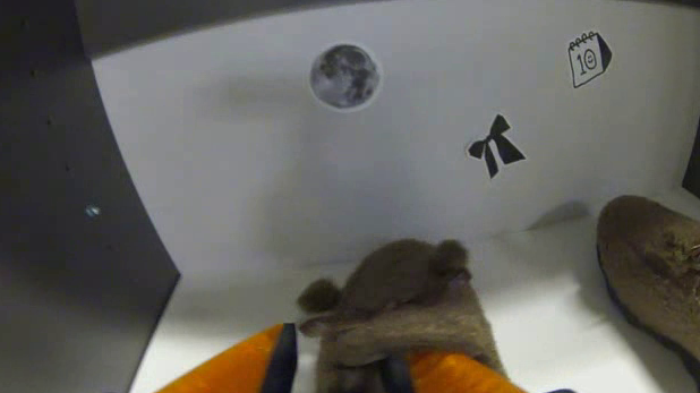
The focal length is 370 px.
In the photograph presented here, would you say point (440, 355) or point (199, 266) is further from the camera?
point (199, 266)

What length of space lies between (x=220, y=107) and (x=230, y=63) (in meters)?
0.03

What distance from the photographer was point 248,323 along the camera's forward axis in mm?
229

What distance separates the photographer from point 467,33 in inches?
7.08

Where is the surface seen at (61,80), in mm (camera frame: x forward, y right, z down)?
(146, -164, -69)

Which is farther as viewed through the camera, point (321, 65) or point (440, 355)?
point (321, 65)

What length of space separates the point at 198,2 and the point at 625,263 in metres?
0.32

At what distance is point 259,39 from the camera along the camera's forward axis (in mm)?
177

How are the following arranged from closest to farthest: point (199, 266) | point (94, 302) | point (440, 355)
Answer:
point (440, 355), point (94, 302), point (199, 266)

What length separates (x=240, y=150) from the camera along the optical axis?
21.5 cm

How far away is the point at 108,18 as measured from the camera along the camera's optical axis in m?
0.16

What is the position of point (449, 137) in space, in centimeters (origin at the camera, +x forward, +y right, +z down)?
(21.8, 6.3, -4.1)

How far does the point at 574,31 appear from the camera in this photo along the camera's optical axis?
17.6 centimetres

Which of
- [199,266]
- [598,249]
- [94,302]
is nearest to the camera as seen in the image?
[94,302]

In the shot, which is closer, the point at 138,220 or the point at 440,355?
the point at 440,355

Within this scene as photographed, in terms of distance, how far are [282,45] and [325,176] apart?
0.10 m

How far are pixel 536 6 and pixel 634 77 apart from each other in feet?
0.36

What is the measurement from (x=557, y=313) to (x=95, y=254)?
0.945 feet

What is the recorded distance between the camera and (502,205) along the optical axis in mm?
251

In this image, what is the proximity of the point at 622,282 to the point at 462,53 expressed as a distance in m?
0.20

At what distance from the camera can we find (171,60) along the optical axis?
0.18 meters

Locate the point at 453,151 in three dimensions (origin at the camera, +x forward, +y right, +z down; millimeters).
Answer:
(224, 67, -32)

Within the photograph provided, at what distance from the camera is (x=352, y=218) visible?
24.9cm
